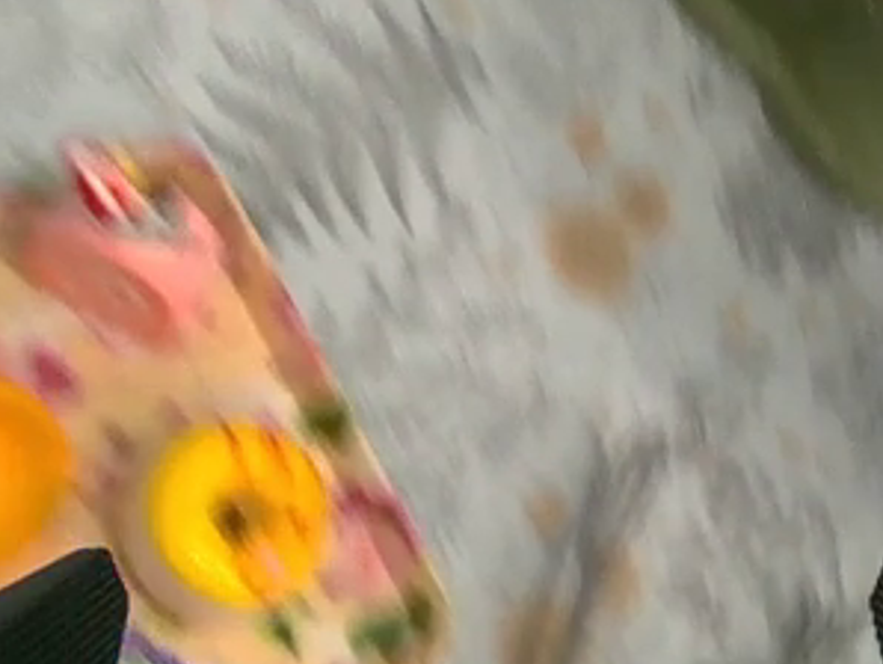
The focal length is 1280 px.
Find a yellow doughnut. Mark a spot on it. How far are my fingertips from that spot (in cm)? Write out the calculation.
Where the fingertips would meet: pixel (502, 563), depth ≈ 14.9 cm
Yellow doughnut: pixel (241, 499), depth ≈ 42.0 cm
Ahead = object depth − fingertip depth = 42.0 − 14.9 = 27.1 cm
Right of the fingertips ≈ -9.0 cm
Down from the fingertips ≈ 1.3 cm
Total distance = √(ahead² + right² + down²) = √(27.1² + (-9.0)² + 1.3²) = 28.6 cm
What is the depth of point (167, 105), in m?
0.48
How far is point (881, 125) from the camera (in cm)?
65.2
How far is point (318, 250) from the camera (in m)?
0.49
